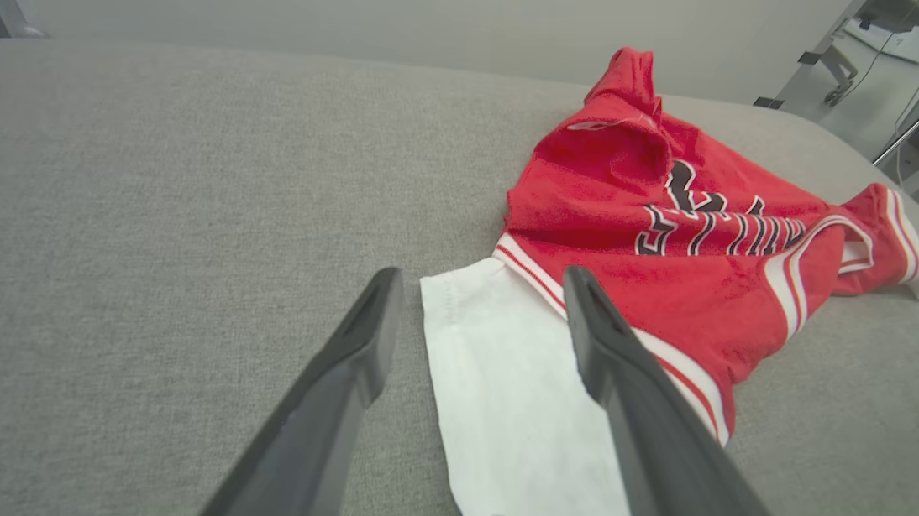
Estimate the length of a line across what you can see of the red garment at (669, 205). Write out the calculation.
Real size ~ 18.1 cm
Edges: (565, 121), (808, 316)
Size in pixels = sqrt((808 - 565)**2 + (316 - 121)**2) = 312 px
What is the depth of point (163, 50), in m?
0.321
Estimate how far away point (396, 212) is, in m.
0.241
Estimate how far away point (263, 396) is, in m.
0.166
